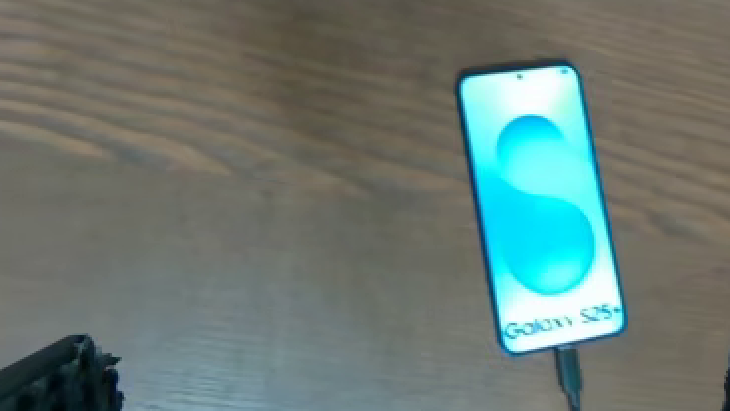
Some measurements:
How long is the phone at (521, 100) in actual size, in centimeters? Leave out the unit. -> 15.8
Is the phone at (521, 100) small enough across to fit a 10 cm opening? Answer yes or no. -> yes
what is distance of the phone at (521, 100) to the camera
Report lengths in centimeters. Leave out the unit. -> 37.1
